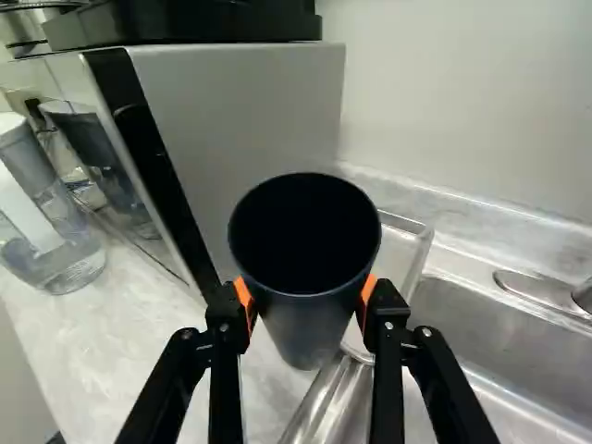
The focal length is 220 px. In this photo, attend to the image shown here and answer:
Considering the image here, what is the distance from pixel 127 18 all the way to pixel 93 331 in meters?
0.394

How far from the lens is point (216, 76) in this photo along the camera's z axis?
0.198m

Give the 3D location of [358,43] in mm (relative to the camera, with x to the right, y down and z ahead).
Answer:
(98, -348, 401)

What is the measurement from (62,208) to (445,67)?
0.640m

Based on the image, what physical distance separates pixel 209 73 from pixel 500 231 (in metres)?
0.527

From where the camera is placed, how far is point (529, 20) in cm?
27.6

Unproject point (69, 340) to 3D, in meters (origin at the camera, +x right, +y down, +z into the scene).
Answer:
(-0.344, 0.160, 0.309)

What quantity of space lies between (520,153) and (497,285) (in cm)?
22.7

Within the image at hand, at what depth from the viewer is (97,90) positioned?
0.465ft

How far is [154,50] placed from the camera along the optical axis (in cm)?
15.5

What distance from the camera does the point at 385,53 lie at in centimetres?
38.7

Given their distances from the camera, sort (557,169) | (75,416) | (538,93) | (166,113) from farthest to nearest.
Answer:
(557,169)
(538,93)
(75,416)
(166,113)

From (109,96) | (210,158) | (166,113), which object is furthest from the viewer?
(210,158)

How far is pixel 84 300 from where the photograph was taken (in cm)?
35.8

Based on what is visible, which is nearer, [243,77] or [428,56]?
[243,77]

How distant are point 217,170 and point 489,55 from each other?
1.409ft

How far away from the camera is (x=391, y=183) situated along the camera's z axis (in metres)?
0.485

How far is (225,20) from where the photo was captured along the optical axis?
0.700 feet

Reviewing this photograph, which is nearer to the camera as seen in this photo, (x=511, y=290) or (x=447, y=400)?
(x=447, y=400)

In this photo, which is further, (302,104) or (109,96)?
(302,104)

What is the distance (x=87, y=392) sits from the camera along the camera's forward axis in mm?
262

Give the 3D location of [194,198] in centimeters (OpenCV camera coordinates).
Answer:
(-11.3, -3.4, 22.4)

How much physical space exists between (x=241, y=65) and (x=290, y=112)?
0.314ft
